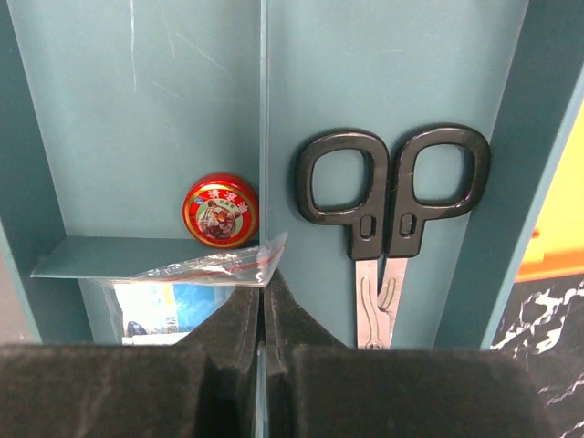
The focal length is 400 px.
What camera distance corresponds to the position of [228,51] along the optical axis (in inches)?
4.69

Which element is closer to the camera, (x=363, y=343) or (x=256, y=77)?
(x=256, y=77)

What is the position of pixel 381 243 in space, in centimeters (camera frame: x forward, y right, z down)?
(14.4, 3.2, 0.9)

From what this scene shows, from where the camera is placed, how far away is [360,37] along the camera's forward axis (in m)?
0.120

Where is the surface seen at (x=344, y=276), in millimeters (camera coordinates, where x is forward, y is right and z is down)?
(151, 20, 22)

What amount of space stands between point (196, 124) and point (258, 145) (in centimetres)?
2.1

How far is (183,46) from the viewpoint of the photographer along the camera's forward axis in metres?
0.118

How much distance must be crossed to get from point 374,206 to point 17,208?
4.46 inches

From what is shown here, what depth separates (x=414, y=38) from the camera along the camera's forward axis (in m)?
0.121

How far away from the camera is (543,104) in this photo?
0.112m

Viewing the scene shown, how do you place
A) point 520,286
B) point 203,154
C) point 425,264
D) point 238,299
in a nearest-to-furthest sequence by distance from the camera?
point 238,299 < point 203,154 < point 425,264 < point 520,286

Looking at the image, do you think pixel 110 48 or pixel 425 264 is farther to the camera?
pixel 425 264

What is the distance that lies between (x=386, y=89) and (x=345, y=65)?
0.60 inches

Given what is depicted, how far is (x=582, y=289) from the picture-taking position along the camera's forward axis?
352 millimetres

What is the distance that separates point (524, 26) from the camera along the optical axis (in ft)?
0.387

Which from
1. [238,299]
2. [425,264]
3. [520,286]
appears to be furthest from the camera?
[520,286]

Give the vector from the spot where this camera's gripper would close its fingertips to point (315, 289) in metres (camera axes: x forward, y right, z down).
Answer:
(0.004, 0.020, 0.007)

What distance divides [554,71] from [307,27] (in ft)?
0.222

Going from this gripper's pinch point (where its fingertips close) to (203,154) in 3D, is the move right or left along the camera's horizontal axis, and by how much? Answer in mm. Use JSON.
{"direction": "left", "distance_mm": 18}

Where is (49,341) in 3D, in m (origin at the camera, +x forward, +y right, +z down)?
(0.132, -0.085, 0.043)

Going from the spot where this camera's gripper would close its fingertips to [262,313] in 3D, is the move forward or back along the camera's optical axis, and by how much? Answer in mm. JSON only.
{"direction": "back", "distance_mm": 50}

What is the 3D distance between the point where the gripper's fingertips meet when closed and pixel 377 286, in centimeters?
4.3

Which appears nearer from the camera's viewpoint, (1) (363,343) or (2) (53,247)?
(2) (53,247)

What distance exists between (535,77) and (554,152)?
2.3cm

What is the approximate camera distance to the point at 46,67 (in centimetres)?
11.5

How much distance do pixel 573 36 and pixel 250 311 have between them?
0.106m

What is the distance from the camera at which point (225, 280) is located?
12.1 cm
